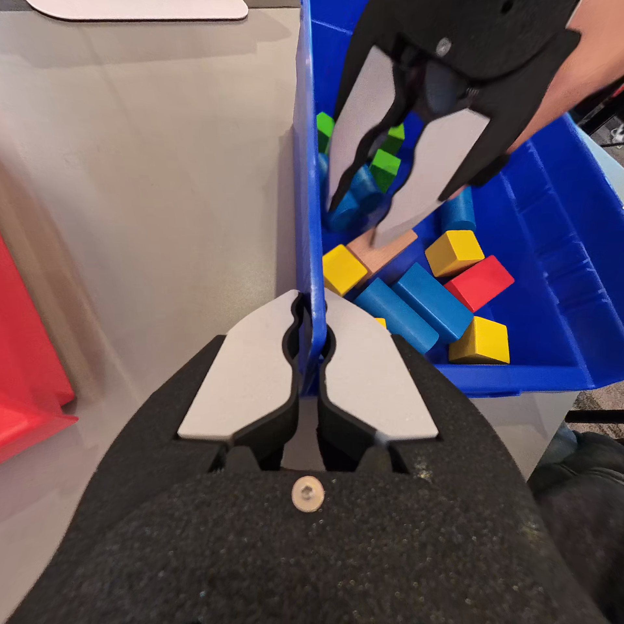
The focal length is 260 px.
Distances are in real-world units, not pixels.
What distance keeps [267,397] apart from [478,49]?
16.3cm

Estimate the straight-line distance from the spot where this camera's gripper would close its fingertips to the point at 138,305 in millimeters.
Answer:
117

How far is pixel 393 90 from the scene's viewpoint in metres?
0.138

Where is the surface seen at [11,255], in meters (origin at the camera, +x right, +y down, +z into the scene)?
(-0.189, -0.036, 0.165)

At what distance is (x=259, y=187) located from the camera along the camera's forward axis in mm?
235

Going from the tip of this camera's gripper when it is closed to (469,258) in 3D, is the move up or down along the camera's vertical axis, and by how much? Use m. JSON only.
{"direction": "up", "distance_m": 0.035}

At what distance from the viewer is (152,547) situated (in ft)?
0.139

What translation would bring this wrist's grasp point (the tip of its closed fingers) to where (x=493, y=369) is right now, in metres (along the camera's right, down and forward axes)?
(0.113, 0.045, 0.017)

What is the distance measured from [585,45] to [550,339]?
0.172 metres

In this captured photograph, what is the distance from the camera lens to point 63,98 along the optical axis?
21.8cm

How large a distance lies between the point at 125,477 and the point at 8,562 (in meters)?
0.140

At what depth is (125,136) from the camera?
220 mm

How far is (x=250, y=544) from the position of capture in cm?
4.3

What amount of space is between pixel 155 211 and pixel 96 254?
5.2cm

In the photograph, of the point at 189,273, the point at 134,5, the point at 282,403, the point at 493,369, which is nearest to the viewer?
the point at 282,403

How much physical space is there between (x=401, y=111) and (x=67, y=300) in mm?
231

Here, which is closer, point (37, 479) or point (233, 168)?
point (37, 479)

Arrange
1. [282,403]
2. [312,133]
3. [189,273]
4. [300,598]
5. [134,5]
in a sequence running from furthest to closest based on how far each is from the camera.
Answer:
[134,5], [189,273], [312,133], [282,403], [300,598]

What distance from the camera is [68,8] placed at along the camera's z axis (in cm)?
25.2

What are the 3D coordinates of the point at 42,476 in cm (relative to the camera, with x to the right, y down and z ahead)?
(-13.5, 8.3, 13.1)

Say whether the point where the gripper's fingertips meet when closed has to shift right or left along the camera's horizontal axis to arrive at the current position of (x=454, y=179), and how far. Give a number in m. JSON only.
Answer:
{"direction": "right", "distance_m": 0.077}

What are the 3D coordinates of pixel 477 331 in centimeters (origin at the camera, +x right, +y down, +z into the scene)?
(12.2, 1.4, 19.2)

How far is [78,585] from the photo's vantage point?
0.128 ft

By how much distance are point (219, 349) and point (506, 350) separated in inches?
8.01

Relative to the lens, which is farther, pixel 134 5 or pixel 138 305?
pixel 134 5

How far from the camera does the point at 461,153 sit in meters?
0.132

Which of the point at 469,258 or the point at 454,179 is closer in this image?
the point at 454,179
